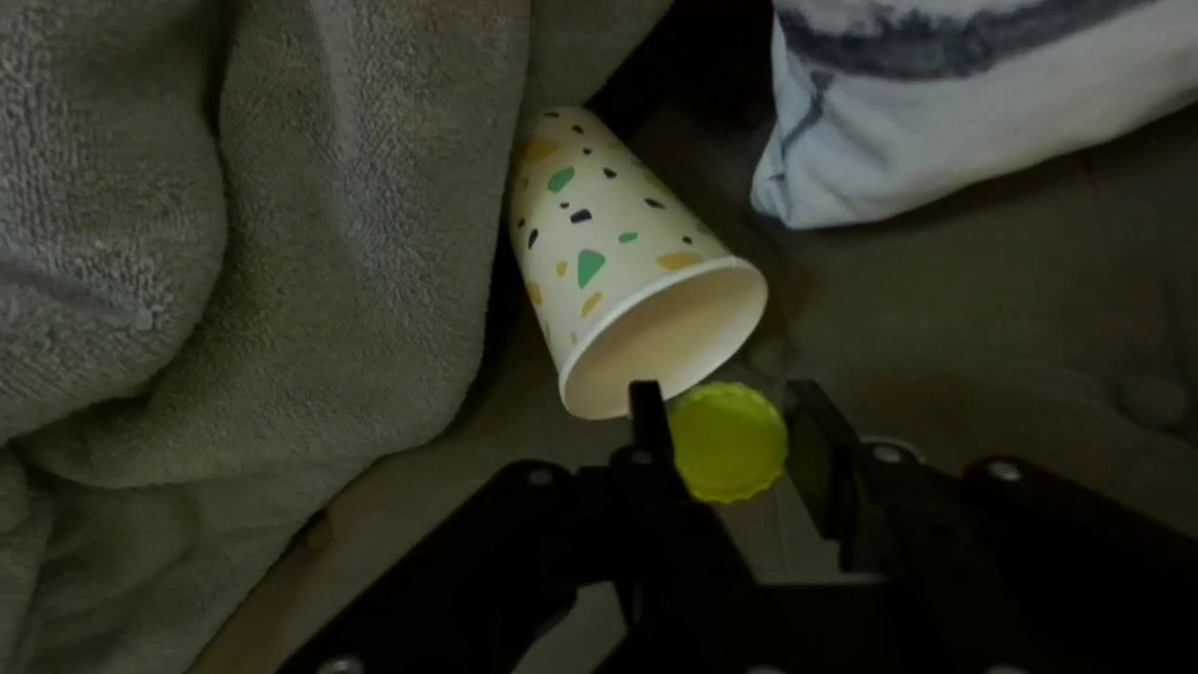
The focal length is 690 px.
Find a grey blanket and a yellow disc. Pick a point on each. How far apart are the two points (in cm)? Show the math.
Grey blanket: at (255, 143), depth ≈ 22.1 cm
Yellow disc: at (725, 419), depth ≈ 16.4 cm
Offset across the image ≈ 16.4 cm
Depth offset = 22.1 - 16.4 = 5.7 cm
Total distance = sqrt(offset across the image^2 + depth offset^2) = sqrt(16.4^2 + 5.7^2) = 17.4 cm
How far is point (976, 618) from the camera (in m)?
0.08
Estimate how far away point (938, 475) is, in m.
0.13
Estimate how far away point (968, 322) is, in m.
0.26
